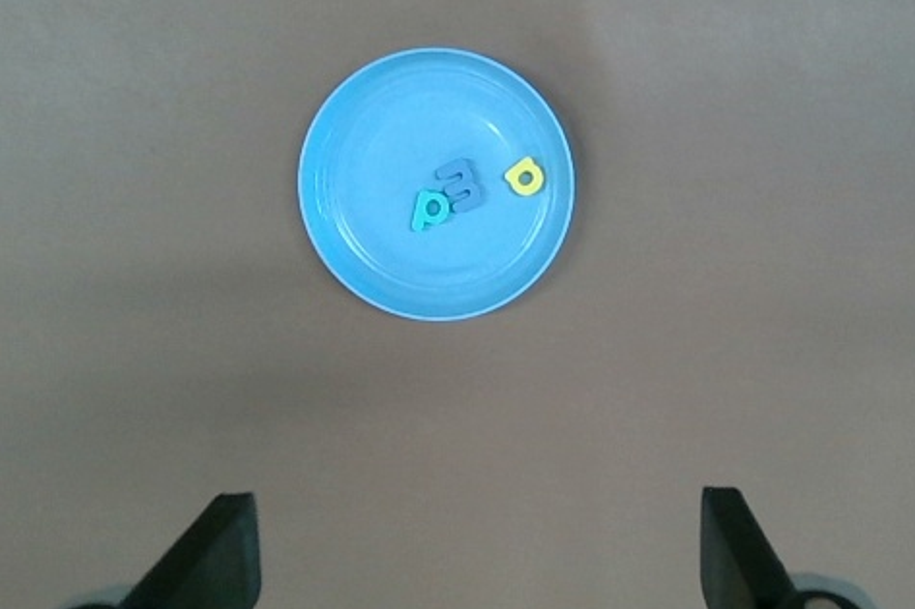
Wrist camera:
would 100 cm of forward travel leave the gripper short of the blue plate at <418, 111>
nope
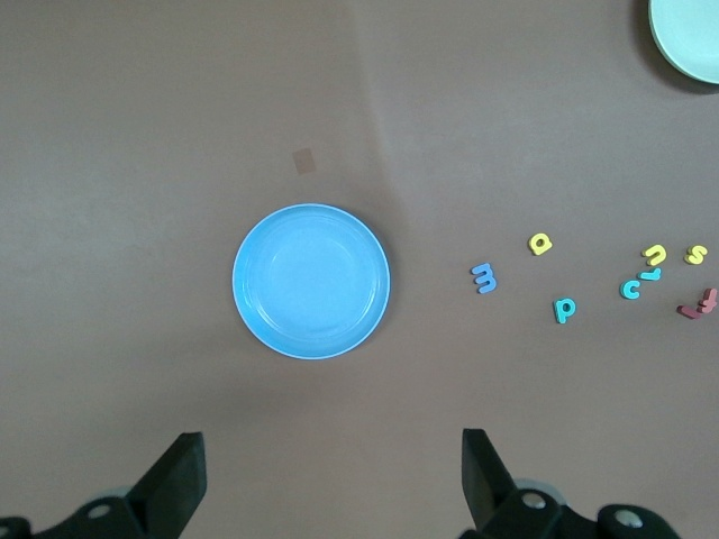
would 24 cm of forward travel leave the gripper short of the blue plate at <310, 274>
yep
